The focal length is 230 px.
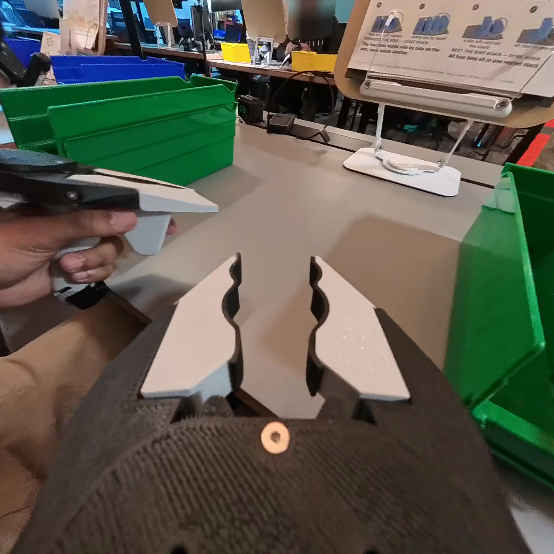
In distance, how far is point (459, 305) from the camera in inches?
8.94

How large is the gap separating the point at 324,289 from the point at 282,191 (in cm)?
34.1

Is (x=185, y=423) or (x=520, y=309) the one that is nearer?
(x=185, y=423)

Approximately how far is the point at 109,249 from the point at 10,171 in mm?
73

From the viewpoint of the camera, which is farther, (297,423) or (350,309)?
(350,309)

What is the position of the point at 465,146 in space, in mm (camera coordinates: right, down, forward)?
(2550, -1762, 3144)

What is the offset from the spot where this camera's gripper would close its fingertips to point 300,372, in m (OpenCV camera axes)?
(0.019, 0.092, 0.037)

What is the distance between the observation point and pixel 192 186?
0.40 meters

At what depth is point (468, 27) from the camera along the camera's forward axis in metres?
0.32

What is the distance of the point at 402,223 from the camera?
356 millimetres

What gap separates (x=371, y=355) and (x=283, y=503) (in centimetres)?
4.5

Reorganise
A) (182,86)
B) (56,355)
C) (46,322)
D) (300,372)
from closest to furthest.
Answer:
(300,372), (56,355), (182,86), (46,322)

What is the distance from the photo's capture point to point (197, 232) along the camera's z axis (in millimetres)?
309

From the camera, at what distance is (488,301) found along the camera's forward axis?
0.549 feet

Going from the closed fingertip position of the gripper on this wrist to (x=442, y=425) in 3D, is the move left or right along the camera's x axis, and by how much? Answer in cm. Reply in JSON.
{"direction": "right", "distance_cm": 4.0}

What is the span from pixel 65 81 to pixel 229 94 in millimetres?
649

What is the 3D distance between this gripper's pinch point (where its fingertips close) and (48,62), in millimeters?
998

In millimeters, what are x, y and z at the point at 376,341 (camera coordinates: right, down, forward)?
(33, 21, 77)

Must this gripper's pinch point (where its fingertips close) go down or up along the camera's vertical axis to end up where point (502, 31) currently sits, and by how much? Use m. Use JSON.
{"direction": "up", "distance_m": 0.309}

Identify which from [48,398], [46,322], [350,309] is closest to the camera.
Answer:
[350,309]

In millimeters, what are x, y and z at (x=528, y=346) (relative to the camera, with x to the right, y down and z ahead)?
(115, 32, 107)

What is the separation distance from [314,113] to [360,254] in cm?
196.3

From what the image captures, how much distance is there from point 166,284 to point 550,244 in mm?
453

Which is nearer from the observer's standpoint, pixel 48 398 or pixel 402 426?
pixel 402 426

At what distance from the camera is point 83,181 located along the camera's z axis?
152 millimetres

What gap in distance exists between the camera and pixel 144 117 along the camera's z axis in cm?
28.9

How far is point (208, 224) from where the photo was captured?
32.3 cm
